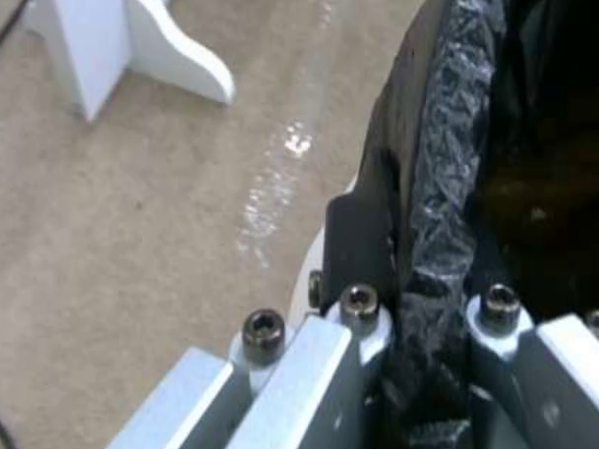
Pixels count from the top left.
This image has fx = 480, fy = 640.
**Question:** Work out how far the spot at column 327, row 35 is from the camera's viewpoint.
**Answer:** 76.3 centimeters

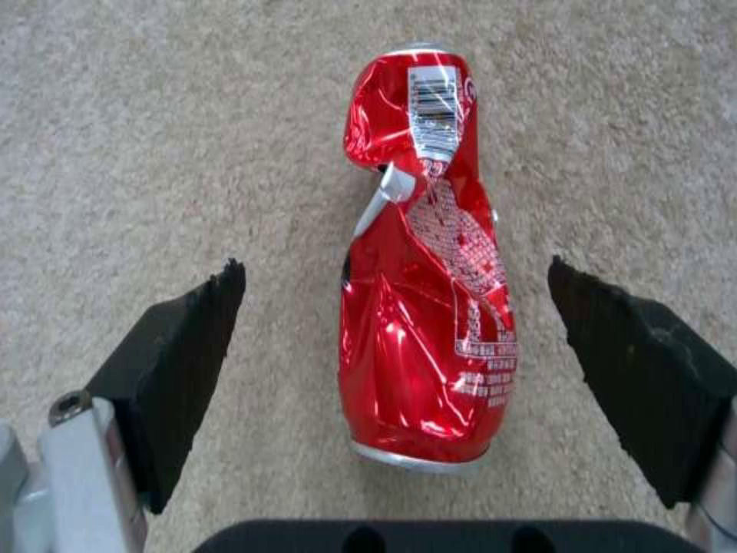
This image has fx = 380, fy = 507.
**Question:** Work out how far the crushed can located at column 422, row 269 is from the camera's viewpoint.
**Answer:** 12.3 centimeters

